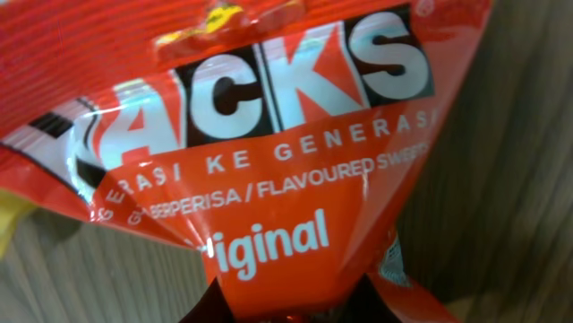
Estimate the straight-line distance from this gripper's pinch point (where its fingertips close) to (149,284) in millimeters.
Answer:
71

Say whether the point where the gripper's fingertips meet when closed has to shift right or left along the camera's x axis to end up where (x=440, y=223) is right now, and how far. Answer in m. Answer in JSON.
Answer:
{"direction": "right", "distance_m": 0.063}

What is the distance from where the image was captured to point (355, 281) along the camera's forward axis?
7.1 centimetres

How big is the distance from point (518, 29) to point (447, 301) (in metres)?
0.116

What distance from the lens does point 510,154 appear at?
107 millimetres

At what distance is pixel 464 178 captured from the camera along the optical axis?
0.111m

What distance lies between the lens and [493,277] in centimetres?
13.0

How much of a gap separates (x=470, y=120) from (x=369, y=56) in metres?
0.048

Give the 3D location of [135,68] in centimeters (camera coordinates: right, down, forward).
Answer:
(-4.8, -2.9, 9.1)

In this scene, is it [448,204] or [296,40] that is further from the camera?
[448,204]

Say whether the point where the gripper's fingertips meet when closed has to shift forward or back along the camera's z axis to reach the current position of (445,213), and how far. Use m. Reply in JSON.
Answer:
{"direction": "forward", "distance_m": 0.021}

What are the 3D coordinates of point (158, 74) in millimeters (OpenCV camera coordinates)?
(-41, -27, 89)

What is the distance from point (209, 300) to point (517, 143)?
0.116m

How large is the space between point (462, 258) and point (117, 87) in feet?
0.490

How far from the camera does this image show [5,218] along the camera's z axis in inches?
3.44

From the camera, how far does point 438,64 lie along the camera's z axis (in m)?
0.088

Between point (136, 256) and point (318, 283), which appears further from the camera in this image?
point (136, 256)

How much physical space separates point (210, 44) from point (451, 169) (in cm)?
9.6

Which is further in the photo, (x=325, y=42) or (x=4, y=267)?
(x=4, y=267)

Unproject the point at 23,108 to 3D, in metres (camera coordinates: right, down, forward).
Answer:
(-0.085, -0.017, 0.092)

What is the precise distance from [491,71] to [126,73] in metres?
0.119

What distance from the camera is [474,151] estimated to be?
0.349 ft

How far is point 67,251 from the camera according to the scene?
0.119 metres

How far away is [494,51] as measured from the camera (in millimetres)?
93

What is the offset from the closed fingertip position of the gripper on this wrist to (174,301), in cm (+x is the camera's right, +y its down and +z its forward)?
(-5.1, 3.0, 3.6)
